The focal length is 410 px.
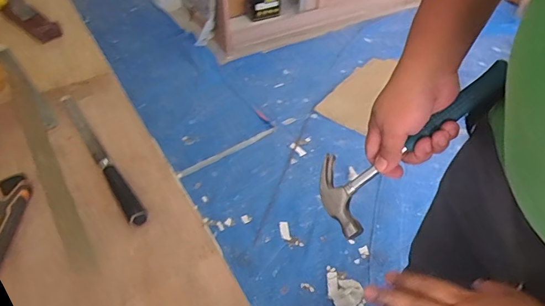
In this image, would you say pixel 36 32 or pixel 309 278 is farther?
pixel 309 278

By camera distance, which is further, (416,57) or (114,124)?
(114,124)

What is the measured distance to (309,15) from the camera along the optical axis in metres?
1.985

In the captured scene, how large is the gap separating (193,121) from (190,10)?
2.433 ft

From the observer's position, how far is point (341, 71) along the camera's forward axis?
181.5cm

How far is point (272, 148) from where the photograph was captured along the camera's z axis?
150.5cm

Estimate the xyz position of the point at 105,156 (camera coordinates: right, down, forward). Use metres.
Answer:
(-0.241, 0.004, 0.597)

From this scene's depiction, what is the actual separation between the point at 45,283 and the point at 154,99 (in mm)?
1273

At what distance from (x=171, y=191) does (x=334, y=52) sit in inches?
59.03

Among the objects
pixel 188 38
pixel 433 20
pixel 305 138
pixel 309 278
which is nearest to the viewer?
pixel 433 20

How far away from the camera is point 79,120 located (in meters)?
0.660

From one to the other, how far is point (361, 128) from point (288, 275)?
66.6 centimetres

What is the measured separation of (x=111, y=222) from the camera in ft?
1.722

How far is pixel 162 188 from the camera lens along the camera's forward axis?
566mm

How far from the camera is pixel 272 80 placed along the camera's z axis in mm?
1765

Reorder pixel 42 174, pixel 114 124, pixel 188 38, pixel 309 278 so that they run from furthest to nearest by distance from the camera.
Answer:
pixel 188 38
pixel 309 278
pixel 114 124
pixel 42 174

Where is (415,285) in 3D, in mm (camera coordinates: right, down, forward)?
(142, 131, 409)

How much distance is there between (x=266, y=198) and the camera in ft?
4.404

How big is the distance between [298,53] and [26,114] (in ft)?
4.685

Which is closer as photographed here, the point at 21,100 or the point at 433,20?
the point at 433,20

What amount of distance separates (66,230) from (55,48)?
48.4cm

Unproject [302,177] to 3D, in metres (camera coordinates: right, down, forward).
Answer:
(0.103, 0.082, 1.403)

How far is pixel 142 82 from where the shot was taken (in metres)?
1.731
